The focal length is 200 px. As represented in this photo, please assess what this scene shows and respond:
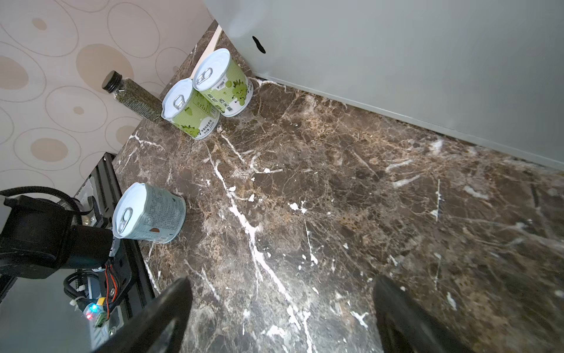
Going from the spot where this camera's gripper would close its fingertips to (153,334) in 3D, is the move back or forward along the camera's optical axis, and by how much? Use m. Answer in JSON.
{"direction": "back", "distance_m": 0.024}

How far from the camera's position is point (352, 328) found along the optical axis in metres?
0.164

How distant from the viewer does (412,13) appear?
0.381 ft

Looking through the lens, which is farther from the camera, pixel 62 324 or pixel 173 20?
pixel 173 20

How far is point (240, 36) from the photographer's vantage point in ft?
0.868

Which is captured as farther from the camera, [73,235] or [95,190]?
[95,190]

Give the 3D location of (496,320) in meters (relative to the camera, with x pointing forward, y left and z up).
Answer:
(0.130, -0.142, -0.090)

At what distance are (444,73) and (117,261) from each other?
479 millimetres

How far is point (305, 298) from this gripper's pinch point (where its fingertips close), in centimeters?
11.5

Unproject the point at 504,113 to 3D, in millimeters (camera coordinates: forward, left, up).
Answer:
(132, -148, 38)

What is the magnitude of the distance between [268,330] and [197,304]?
0.340ft

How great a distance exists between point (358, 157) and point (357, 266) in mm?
101

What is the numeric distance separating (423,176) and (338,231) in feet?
0.293

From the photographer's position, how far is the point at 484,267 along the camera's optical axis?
14.1 centimetres

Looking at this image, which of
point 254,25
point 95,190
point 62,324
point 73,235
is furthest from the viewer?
point 95,190

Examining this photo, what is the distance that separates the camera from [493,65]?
11.2 centimetres

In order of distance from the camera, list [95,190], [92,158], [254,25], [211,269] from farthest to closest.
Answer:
[92,158] → [95,190] → [211,269] → [254,25]

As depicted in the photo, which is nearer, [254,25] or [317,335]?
[317,335]

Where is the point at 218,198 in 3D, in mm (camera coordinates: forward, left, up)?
(289, 93, -33)

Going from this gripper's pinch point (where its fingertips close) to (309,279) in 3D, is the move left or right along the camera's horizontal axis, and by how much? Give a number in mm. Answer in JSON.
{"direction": "right", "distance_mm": 28}

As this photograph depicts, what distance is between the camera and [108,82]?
0.387m

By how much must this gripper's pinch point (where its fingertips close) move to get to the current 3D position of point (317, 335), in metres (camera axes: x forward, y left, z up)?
(0.079, -0.032, -0.082)

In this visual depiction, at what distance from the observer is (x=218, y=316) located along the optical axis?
0.733ft

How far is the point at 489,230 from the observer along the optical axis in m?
0.147

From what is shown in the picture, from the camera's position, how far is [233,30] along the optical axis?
26.2 cm

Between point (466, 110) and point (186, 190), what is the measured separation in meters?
0.356

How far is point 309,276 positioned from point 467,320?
0.383 feet
